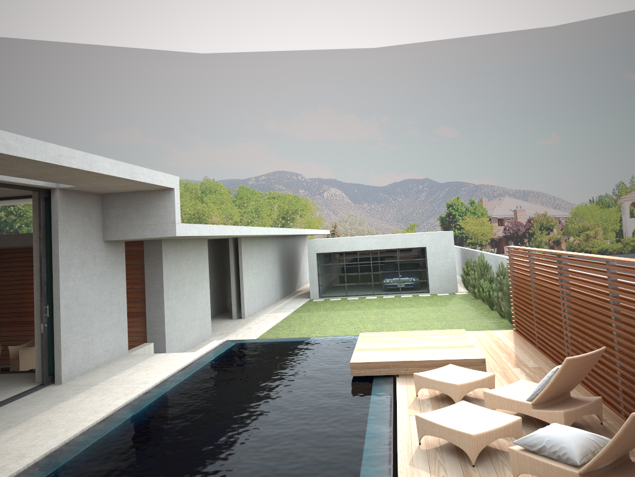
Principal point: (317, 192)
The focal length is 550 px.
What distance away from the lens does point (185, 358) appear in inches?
415

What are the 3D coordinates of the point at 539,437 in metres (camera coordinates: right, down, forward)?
(1.82, 2.01, 4.51)

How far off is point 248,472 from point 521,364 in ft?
16.7

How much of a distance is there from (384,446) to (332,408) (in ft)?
4.65

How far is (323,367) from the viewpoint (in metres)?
9.13

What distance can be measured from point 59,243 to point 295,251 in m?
22.2

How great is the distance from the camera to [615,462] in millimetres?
4356

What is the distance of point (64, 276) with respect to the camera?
9368 mm

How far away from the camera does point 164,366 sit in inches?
392

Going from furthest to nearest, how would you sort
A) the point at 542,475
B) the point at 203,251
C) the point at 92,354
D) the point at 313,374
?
the point at 203,251 → the point at 92,354 → the point at 313,374 → the point at 542,475

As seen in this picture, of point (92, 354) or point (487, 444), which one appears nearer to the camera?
point (487, 444)

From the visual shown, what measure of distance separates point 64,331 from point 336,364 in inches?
182

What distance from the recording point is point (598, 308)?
6.42 meters

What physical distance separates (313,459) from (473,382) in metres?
2.43

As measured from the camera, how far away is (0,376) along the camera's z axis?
9.82m

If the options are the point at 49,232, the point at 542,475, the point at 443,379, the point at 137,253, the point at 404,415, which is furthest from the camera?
the point at 137,253

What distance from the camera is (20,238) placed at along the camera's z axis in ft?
35.9

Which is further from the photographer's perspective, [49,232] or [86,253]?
[86,253]

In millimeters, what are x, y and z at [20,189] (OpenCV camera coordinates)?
(-4792, -53, 8831)

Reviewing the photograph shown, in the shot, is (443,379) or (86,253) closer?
(443,379)

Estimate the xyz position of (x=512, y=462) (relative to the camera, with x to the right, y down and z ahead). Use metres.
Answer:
(1.64, 2.27, 4.61)

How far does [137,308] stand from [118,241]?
3.02 m

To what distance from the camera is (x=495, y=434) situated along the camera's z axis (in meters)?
5.14
